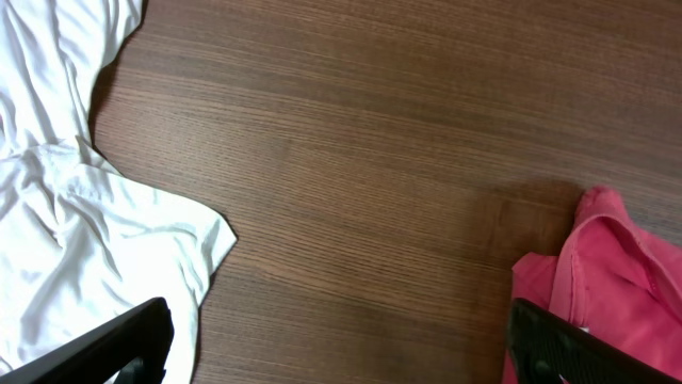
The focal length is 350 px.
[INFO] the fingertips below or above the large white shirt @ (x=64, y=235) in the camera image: Below
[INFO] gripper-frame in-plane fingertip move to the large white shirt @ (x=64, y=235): Left: 17.6 centimetres and down: 4.8 centimetres
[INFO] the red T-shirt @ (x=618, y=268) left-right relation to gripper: Right
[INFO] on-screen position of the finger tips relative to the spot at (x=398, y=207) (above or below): Below
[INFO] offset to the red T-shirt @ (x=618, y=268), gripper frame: Right: 18.2 centimetres, down: 7.1 centimetres and forward: 10.9 centimetres
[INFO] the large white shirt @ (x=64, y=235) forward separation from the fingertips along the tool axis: 11.2 centimetres
